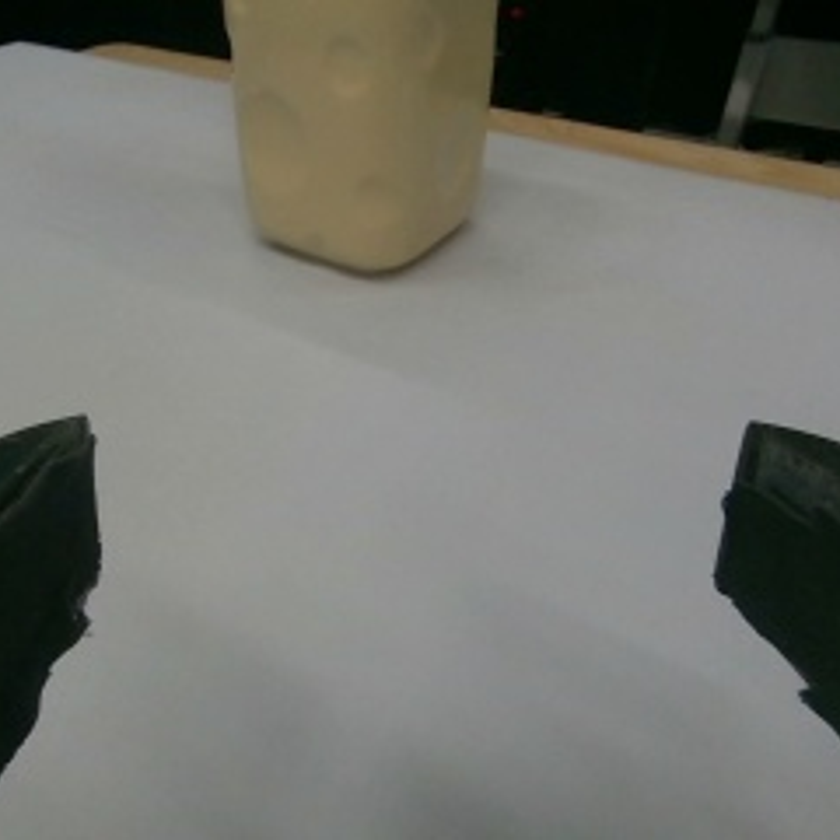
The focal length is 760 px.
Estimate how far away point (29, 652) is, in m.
0.07
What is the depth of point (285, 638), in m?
0.18
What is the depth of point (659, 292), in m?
0.29
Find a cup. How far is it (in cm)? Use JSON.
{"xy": [362, 120], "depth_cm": 26.1}
